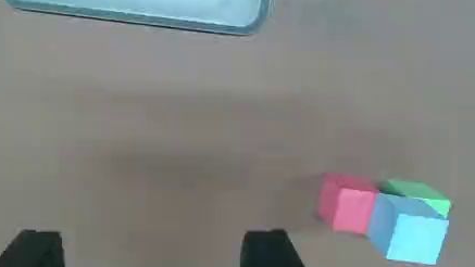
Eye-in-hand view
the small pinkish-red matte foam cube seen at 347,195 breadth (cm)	7
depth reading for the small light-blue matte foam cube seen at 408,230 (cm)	49
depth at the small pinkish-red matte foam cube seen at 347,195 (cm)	54
